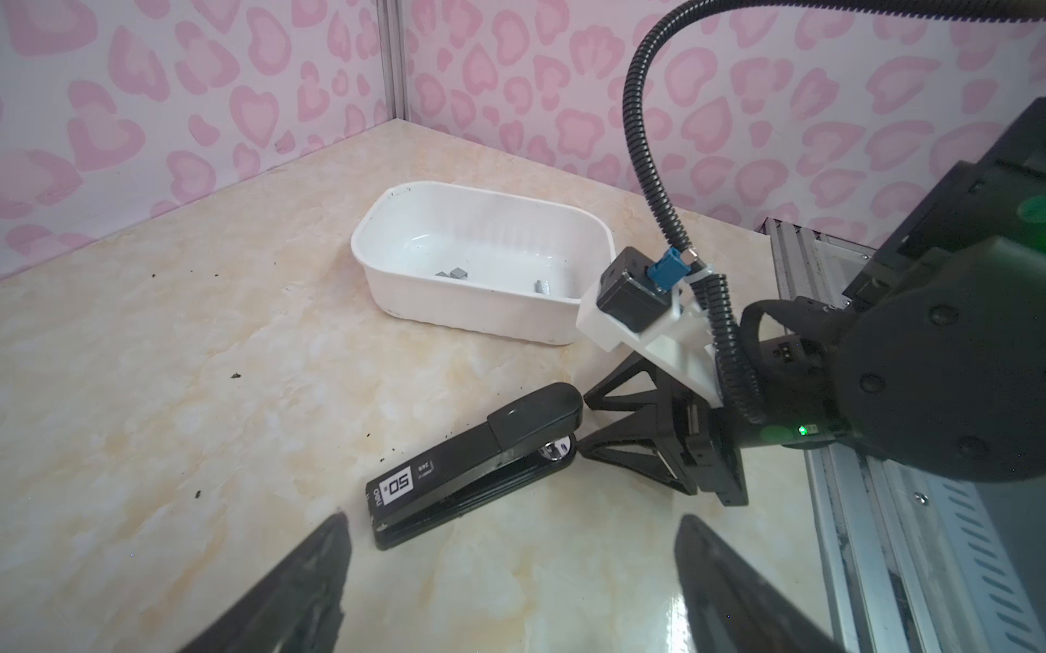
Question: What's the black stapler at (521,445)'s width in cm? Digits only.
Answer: 5.0

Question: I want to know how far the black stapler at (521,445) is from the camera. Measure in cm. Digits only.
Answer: 22.6

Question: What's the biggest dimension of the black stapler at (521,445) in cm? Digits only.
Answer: 13.7

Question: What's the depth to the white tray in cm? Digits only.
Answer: 44.6

